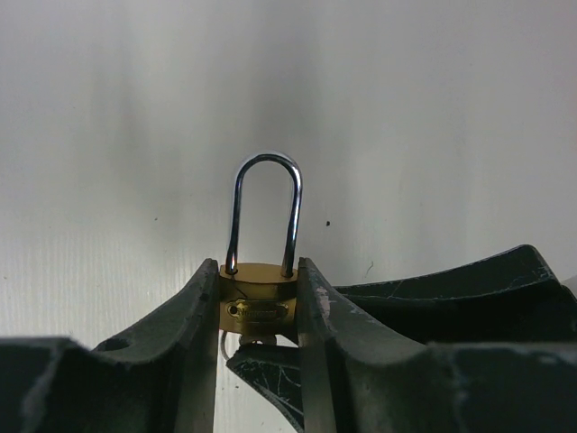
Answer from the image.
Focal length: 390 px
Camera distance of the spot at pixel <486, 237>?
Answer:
44.0 centimetres.
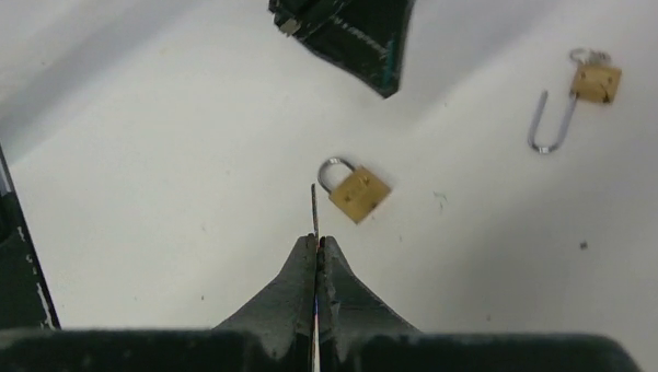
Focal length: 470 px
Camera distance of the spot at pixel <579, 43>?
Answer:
38.2 centimetres.
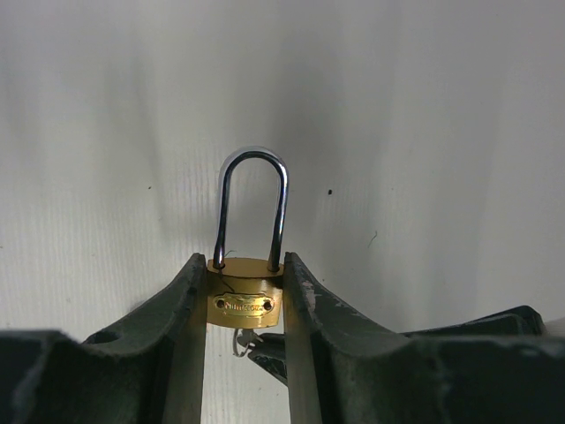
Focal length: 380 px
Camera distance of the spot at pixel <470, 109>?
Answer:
36.9 centimetres.
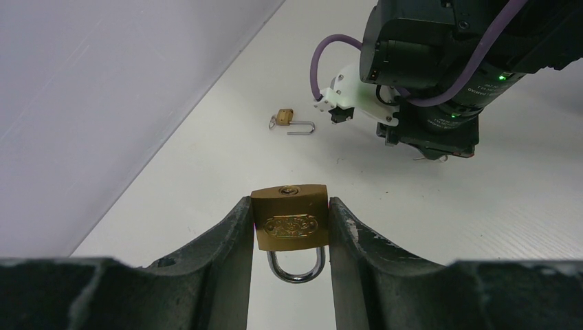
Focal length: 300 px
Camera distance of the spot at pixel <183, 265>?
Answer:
7.1 centimetres.
